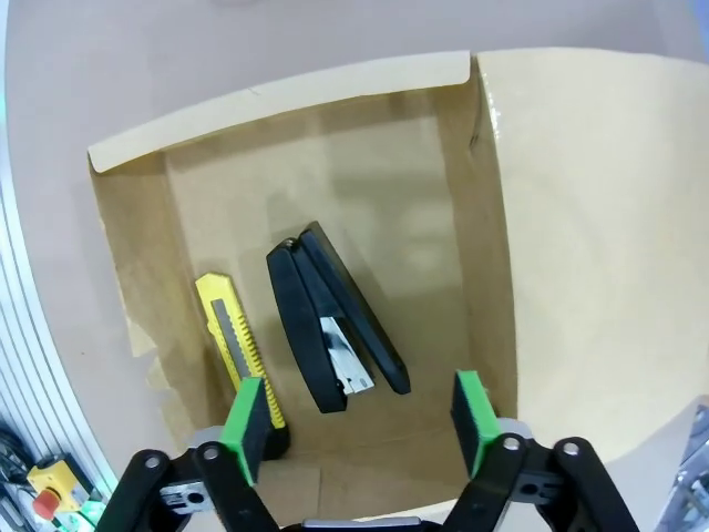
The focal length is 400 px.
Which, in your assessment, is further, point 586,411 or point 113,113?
point 113,113

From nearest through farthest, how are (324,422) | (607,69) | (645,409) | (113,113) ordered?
(607,69) → (645,409) → (113,113) → (324,422)

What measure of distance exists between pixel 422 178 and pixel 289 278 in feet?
0.34

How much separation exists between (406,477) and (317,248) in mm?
155

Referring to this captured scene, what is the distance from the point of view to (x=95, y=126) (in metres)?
0.23

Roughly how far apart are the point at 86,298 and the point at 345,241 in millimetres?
203

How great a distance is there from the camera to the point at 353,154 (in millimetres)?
241

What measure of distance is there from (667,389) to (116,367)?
0.41 metres

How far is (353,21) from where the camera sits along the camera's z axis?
22.1 centimetres

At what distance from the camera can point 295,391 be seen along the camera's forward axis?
27.7 cm

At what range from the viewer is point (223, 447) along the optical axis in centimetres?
10.0

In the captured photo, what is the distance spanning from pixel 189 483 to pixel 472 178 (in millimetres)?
184

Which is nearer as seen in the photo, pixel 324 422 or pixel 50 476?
pixel 324 422

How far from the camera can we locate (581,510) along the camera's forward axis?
7.4cm

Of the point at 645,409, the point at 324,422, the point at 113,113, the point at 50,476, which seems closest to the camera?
the point at 645,409

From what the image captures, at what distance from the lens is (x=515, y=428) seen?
0.350ft

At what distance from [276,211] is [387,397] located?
0.15m

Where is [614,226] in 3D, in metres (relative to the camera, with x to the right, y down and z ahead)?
(0.129, -0.023, 0.171)

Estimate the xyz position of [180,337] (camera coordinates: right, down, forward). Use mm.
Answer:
(-105, 39, 224)

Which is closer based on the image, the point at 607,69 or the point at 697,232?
the point at 607,69

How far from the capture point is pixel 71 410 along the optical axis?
0.43 metres

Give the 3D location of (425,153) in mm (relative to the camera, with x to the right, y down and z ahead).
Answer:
(44, -75, 241)

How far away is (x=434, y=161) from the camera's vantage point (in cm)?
24.3
